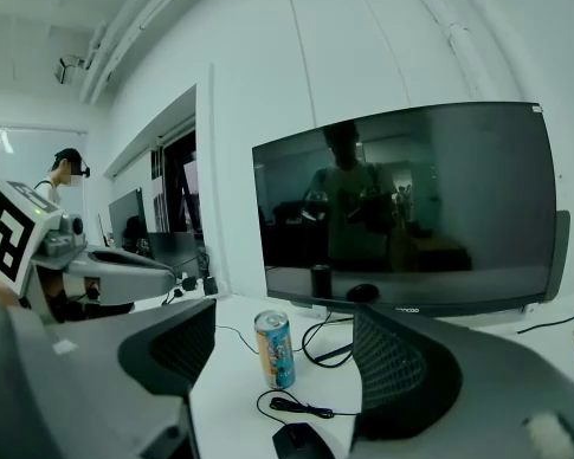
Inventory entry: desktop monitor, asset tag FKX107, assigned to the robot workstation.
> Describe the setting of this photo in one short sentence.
It is an indoor room with pale walls, ceiling pipes and monitors on desks.
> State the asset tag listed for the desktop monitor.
FKX107
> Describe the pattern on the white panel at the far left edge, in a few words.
Blocky black-and-white marker pattern
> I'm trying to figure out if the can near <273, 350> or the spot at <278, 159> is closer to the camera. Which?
The can near <273, 350>.
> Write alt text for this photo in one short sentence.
A gripper's two jaws reach toward a colourful drink can on a white desk in front of a dark monitor.
